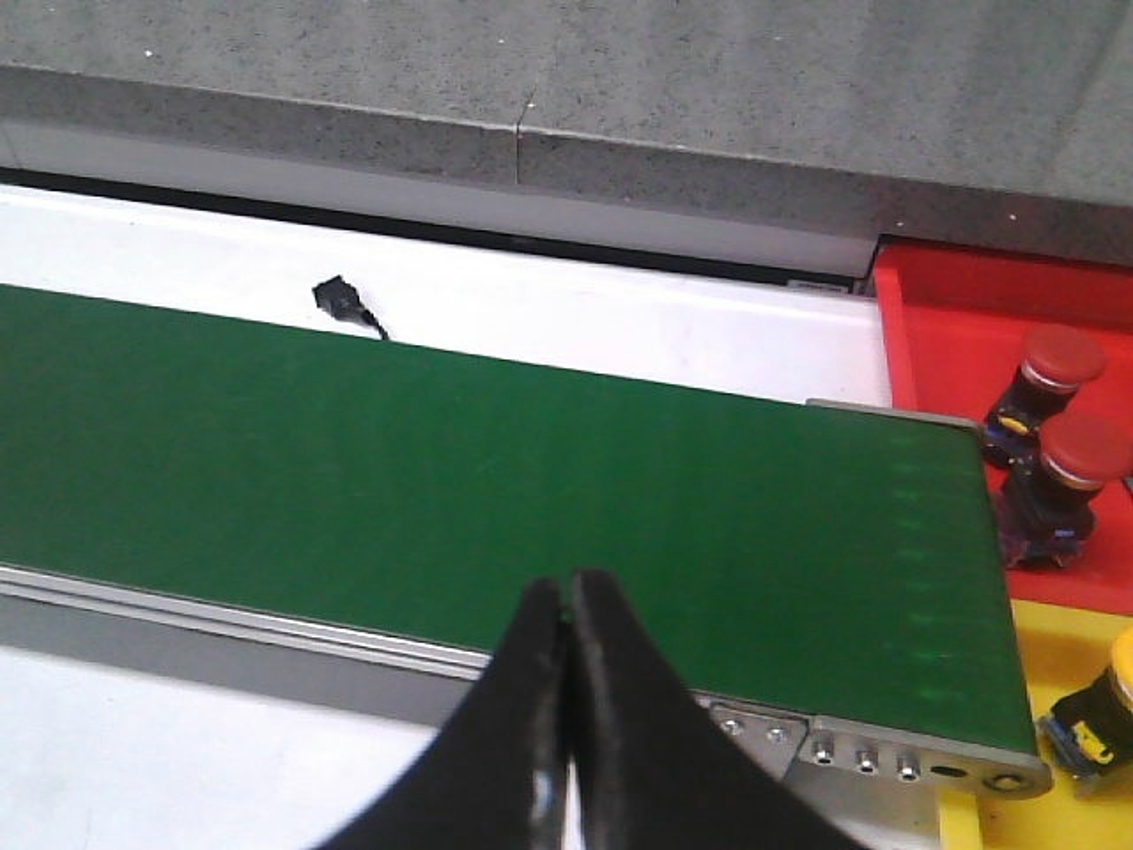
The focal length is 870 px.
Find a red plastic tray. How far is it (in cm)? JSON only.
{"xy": [958, 305], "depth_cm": 54.6}
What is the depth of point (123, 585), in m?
0.324
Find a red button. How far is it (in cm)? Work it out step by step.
Position in the image: (1059, 353)
Edges: (1024, 354), (1105, 354)
Apparent span = 1105 - 1024 = 81 px
True span ≈ 3.7 cm
Depth = focal length × true span / apparent span = 870 × 3.7 / 81 = 39.7 cm
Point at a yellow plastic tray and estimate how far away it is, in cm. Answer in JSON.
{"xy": [1064, 641], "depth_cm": 36.8}
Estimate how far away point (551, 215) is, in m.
0.561
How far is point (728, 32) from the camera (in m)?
0.600
